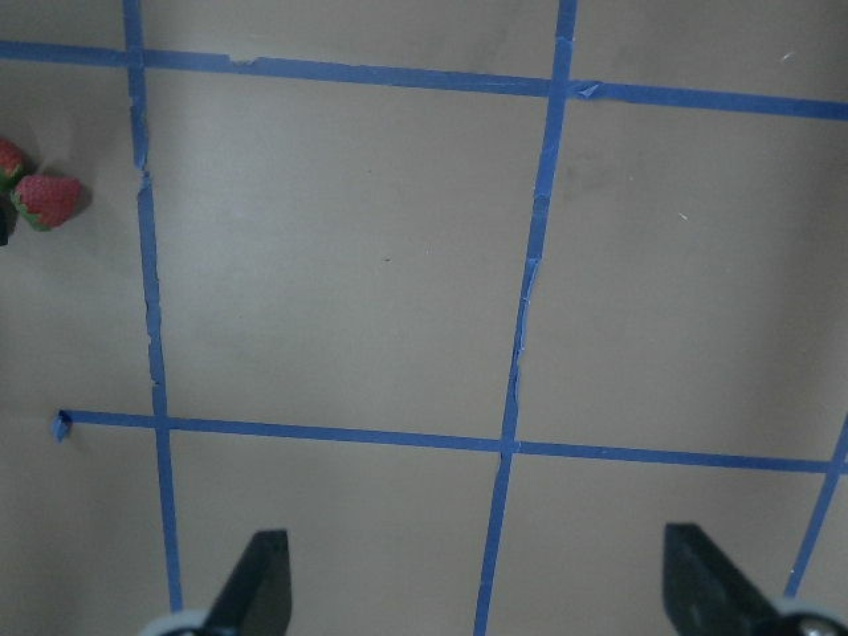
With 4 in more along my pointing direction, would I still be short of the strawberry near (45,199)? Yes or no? yes
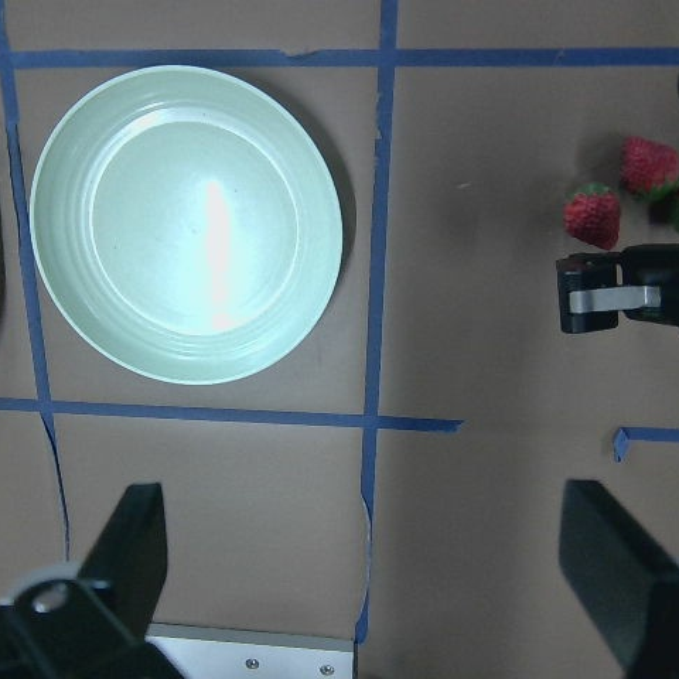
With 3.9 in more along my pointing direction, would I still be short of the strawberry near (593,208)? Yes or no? yes
